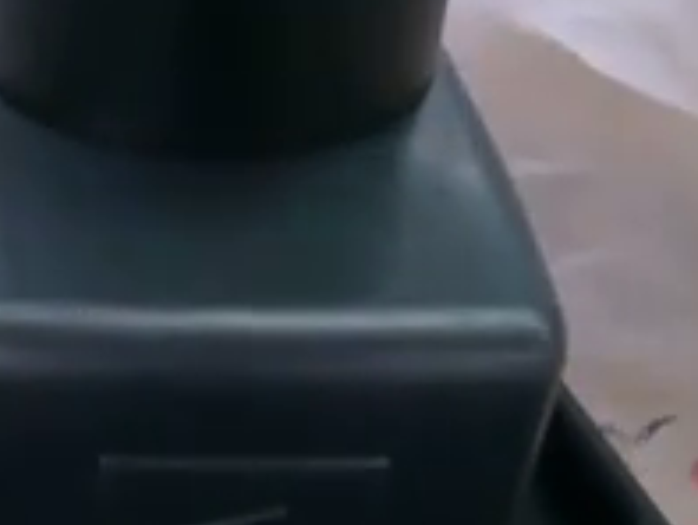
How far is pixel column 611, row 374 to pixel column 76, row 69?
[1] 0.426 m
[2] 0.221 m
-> 2
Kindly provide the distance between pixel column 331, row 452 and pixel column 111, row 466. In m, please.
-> 0.012 m
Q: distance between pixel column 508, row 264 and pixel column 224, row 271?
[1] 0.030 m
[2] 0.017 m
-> 2
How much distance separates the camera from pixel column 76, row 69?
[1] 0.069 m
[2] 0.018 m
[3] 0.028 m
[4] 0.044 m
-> 1
